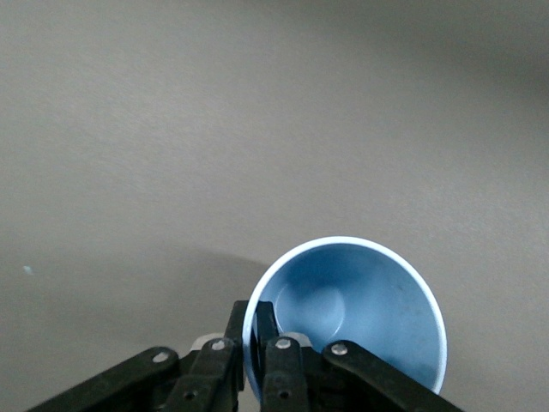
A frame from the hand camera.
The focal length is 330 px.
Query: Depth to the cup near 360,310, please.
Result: roughly 19.4 cm
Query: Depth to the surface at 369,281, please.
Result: roughly 18.2 cm
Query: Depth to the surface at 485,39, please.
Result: roughly 29.3 cm
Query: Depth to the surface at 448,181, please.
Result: roughly 28.1 cm
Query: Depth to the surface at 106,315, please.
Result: roughly 26.6 cm
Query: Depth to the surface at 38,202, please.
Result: roughly 27.3 cm
